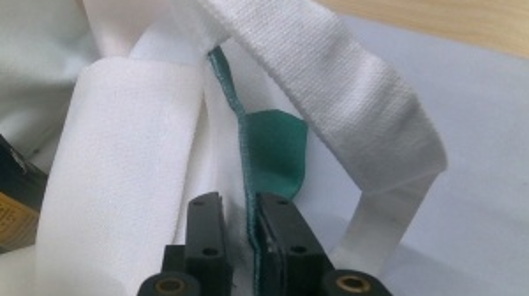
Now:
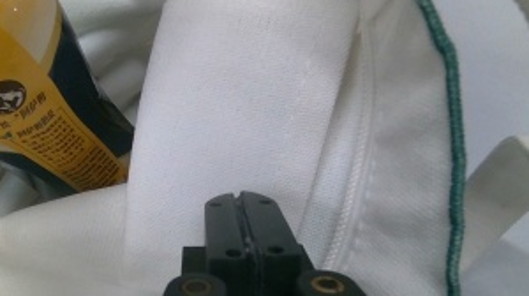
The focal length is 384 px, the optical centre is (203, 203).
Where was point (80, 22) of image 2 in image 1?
[14, 105]
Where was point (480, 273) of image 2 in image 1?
[395, 280]
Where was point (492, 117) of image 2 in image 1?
hidden
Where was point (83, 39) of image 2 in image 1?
[20, 120]
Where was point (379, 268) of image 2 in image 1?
hidden
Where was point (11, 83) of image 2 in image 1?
out of view
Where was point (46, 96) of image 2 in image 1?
out of view
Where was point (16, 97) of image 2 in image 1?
out of view
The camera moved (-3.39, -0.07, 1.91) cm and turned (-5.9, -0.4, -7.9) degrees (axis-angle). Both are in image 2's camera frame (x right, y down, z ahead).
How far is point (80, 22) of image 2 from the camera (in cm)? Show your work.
Same point in image 1: (14, 105)
Lens distortion: small
With the camera's turn undone = (14, 105) rotated by (5.9, 0.4, 7.9) degrees = (29, 36)
Parallax in x = 29 - 80 = -51 px
Pixels from centre = 29 - 203 = -174 px
Depth = (focal length × move right - pixels from centre × move ahead) / parallax = (384 × (-3.39) - (-174) × 1.91) / (-51) = (-1301.76 - (-332.34)) / (-51) = -969.42 / (-51) = 19.0 cm
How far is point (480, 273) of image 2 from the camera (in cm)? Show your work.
Same point in image 1: (395, 280)
Lens distortion: small
With the camera's turn undone = (395, 280) rotated by (5.9, 0.4, 7.9) degrees = (385, 265)
Parallax in x = 385 - 480 = -95 px
Pixels from centre = 385 - 203 = 182 px
Depth = (focal length × move right - pixels from centre × move ahead) / parallax = (384 × (-3.39) - 182 × 1.91) / (-95) = (-1301.76 - 347.62) / (-95) = -1649.38 / (-95) = 17.4 cm
